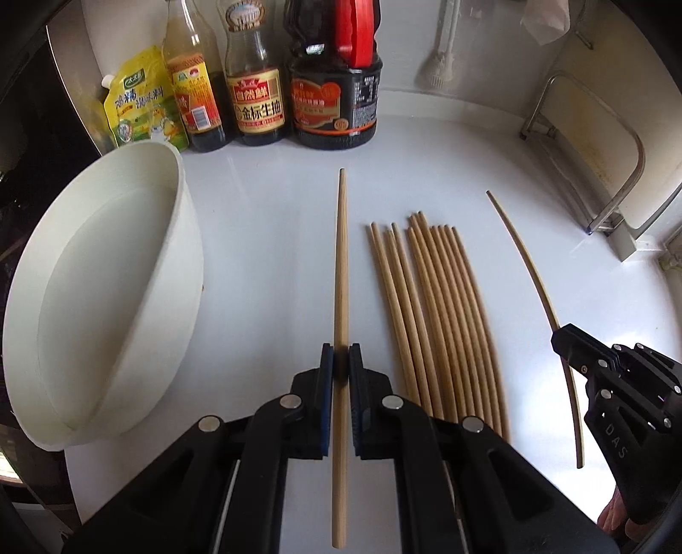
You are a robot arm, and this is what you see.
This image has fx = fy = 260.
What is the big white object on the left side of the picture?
an oval basin
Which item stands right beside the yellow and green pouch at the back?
a glass sauce bottle
What's the depth to pixel [414, 338]? A rough figure will do. Spell it out.
One hundred seventy-two millimetres.
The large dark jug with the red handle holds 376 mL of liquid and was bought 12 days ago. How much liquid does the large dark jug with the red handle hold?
It holds 376 mL of liquid.
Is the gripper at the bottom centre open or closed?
It is closed.
how far between pixel [429, 141] and the chopstick at [341, 255]
A rough figure will do. Spell it out.
Two hundred thirty-eight millimetres.
Check whether the chopstick at [341, 255] lies at a greater depth than the white counter at [264, 238]. Reply YES or NO.
NO.
Depth estimate for pixel [323, 463], please. A rough figure will do. Spell it out.
One hundred thirty-eight millimetres.
